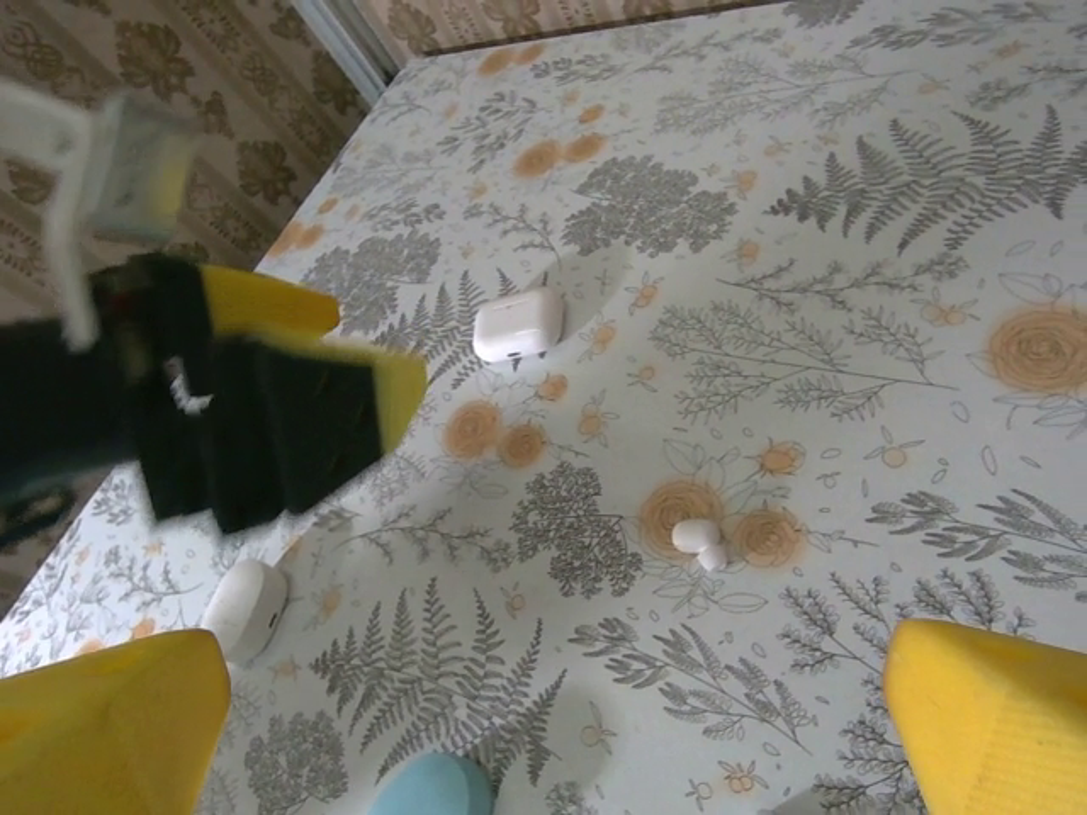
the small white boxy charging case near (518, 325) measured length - 6 centimetres.
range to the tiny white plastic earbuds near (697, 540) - 30 centimetres.
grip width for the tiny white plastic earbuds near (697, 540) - 2 centimetres.
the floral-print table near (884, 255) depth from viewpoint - 34 centimetres.
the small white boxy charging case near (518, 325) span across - 4 centimetres.
